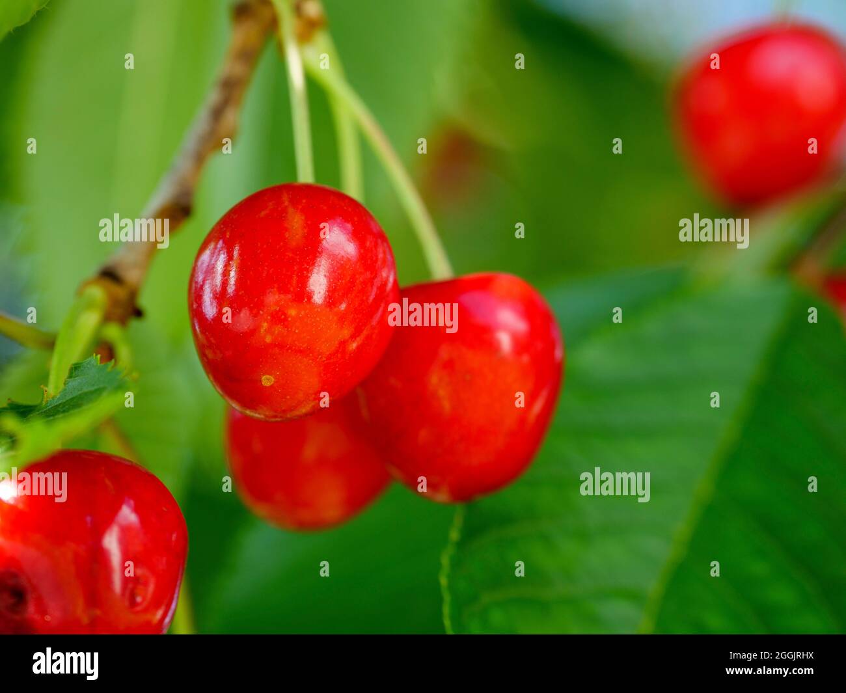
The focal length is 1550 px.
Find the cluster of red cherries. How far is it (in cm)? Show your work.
Pixel: (361, 361)
Edge pixels: (191, 280), (536, 448)
Size in pixels = √((536 − 191)² + (448 − 280)²) = 384 px
True size ≈ 3.7 cm
Depth = focal length × true size / size in pixels = 1550 × 3.7 / 384 = 14.9 cm
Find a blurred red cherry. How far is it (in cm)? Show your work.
Pixel: (468, 388)
Edge pixels: (422, 494), (517, 278)
Size in pixels = √((517 − 422)² + (494 − 278)²) = 236 px
True size ≈ 2.3 cm
Depth = focal length × true size / size in pixels = 1550 × 2.3 / 236 = 15.1 cm
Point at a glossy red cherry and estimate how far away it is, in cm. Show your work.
Pixel: (292, 298)
Edge pixels: (254, 416), (327, 189)
Size in pixels = √((327 − 254)² + (416 − 189)²) = 238 px
True size ≈ 2.1 cm
Depth = focal length × true size / size in pixels = 1550 × 2.1 / 238 = 13.7 cm
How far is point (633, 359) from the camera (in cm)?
20.0
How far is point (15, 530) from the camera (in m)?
0.126
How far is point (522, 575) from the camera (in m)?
0.166
